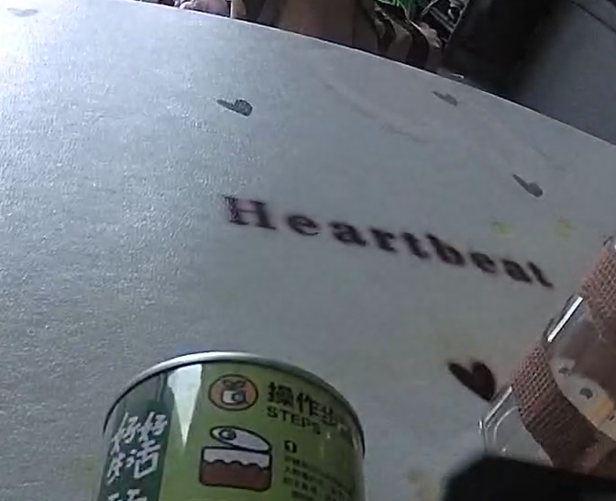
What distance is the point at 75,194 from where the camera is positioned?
0.32m

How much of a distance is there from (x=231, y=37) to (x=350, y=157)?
0.653 feet

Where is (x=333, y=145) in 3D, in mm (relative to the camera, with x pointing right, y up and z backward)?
(18, 72, -462)

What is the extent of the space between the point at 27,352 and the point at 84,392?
2.7 cm

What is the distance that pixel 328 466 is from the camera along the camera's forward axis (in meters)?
0.14

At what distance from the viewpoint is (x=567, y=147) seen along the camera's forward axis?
71.5cm

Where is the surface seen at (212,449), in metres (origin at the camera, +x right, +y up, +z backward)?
(-0.019, -0.038, -0.128)

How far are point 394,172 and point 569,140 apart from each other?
0.38m

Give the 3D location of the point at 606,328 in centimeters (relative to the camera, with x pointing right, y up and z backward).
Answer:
(10.7, -2.2, -22.9)

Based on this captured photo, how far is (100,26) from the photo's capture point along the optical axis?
0.52m

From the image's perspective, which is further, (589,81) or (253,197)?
(589,81)

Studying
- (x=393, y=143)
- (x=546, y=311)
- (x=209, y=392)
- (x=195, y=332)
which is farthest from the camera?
(x=393, y=143)

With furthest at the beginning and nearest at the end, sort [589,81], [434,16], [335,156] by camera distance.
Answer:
[434,16] > [589,81] > [335,156]

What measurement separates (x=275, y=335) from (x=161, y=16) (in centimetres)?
39.8

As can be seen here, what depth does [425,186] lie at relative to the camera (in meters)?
0.47

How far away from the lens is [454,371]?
0.31m

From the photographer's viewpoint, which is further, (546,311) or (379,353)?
(546,311)

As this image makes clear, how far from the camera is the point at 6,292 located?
0.822 feet

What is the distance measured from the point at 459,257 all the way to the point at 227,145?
0.15m

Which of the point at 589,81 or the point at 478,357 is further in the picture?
the point at 589,81

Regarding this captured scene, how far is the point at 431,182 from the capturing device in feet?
1.57

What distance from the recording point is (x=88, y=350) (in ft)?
0.79

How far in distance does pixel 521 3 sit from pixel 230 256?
53.34 inches
